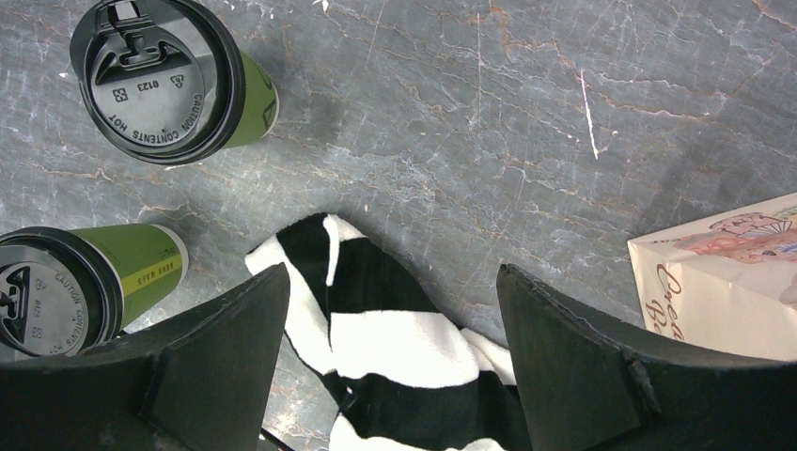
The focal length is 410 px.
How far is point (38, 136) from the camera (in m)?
0.338
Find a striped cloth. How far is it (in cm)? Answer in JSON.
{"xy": [416, 376], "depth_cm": 30.5}
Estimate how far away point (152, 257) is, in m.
0.295
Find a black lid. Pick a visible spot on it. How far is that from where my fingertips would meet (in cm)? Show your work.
Where the fingertips would meet: pixel (392, 272), depth ≈ 15.0 cm
Black lid: pixel (153, 51), depth ≈ 20.6 cm
Forward = object depth - fingertip depth = 20.6 - 15.0 = 5.6 cm
Right of the fingertips ≈ -12.3 cm
Down from the fingertips ≈ -10.7 cm
Straight-line distance = √(forward² + right² + down²) = √(5.6² + (-12.3)² + (-10.7)²) = 17.2 cm
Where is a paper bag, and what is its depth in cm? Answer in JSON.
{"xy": [715, 265], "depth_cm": 24.0}
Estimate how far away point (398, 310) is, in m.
0.305
